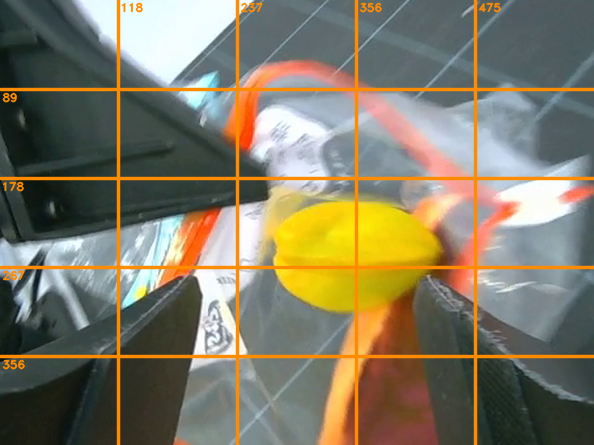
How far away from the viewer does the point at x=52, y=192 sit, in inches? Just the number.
6.8
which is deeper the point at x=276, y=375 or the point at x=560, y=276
point at x=276, y=375
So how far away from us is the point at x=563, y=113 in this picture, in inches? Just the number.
14.5
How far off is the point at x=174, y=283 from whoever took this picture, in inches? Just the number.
5.4
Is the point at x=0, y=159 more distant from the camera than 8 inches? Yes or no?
No
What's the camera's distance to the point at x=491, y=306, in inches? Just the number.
12.7
